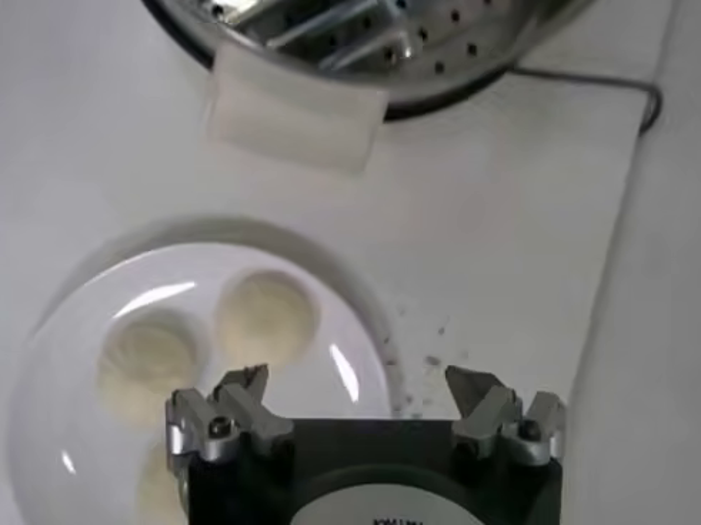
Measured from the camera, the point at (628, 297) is 46.7 cm away.
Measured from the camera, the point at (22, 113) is 38.0 cm away.
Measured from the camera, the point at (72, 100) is 38.6 cm away.
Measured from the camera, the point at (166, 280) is 38.1 cm away.
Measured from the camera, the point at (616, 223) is 47.1 cm away.
